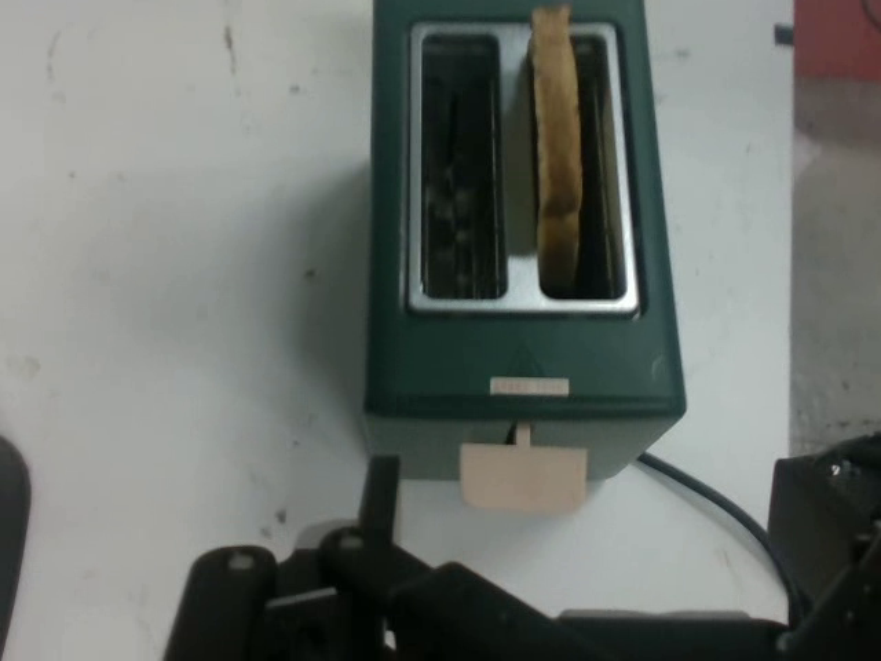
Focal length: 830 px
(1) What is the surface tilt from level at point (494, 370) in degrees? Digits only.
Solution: 4
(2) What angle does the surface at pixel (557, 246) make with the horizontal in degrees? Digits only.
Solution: 77
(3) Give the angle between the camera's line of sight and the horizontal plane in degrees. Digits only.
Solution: 70
